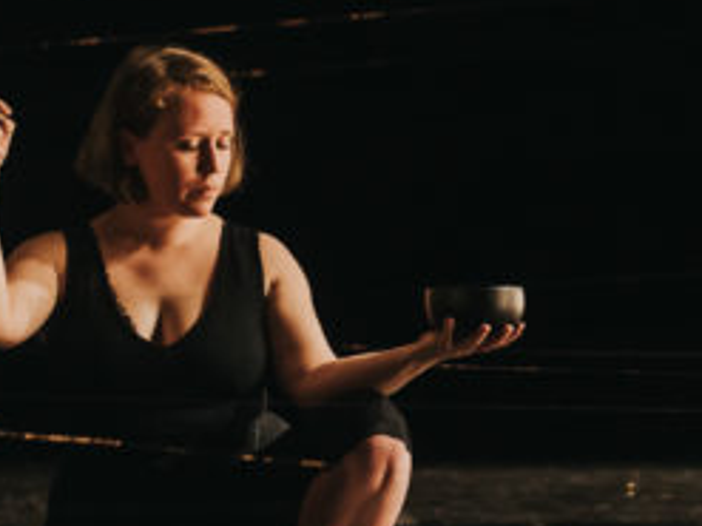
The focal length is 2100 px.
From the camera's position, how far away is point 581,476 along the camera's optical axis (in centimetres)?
785

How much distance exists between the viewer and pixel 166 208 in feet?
12.3

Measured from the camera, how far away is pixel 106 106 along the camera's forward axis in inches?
149

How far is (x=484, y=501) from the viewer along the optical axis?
6.89 meters

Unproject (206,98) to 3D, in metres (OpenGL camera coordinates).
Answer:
(-0.25, 0.29, -3.69)

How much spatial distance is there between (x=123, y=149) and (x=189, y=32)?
5.54 m

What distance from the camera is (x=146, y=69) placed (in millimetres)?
3741

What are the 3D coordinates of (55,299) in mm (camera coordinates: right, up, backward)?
(-518, -64, -3736)

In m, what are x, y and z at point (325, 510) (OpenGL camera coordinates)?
(-0.04, -0.43, -3.69)

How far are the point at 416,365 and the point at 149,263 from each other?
1.86 feet

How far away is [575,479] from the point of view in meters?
7.72

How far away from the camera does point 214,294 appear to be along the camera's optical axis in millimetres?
3750

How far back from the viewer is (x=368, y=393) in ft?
12.3

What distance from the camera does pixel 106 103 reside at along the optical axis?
376 centimetres
